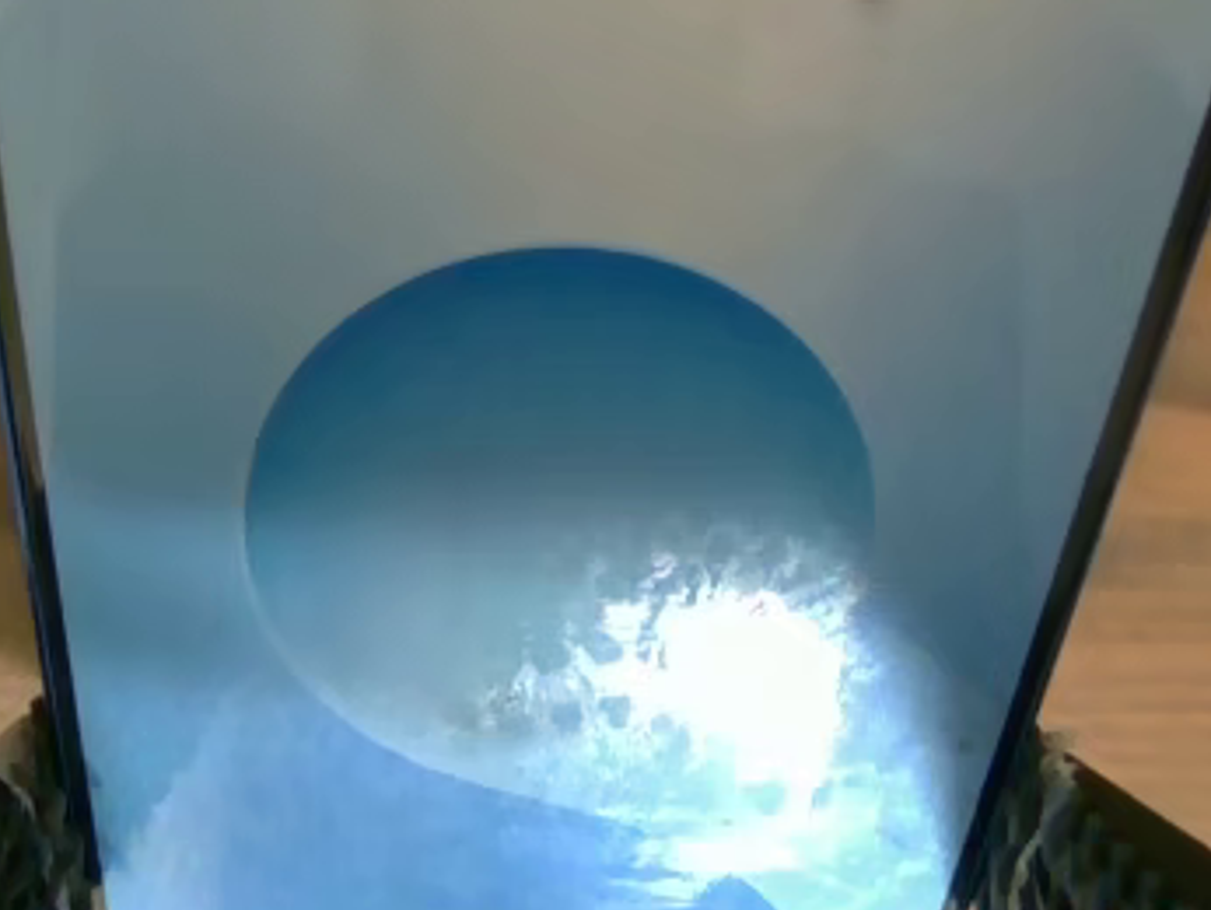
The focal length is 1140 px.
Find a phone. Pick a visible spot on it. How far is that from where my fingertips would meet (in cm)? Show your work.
Where the fingertips would meet: at (537, 813), depth ≈ 9.5 cm
Phone: at (596, 134), depth ≈ 6.8 cm
Ahead = object depth - fingertip depth = 6.8 - 9.5 = -2.7 cm
Right of the fingertips ≈ 0.4 cm
Down from the fingertips ≈ -5.0 cm
Total distance = √(ahead² + right² + down²) = √((-2.7)² + 0.4² + (-5.0)²) = 5.7 cm
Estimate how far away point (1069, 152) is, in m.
0.069
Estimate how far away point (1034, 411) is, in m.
0.076
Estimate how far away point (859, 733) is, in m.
0.087
